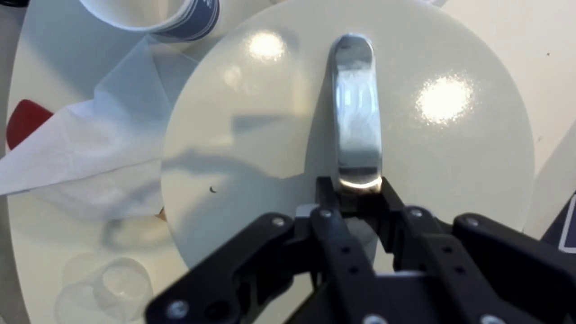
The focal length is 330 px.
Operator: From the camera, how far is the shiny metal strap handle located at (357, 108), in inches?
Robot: 6.1 inches.
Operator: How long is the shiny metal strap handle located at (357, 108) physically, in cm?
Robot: 7.9 centimeters.
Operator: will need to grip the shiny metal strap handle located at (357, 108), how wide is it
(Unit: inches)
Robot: 0.8 inches.
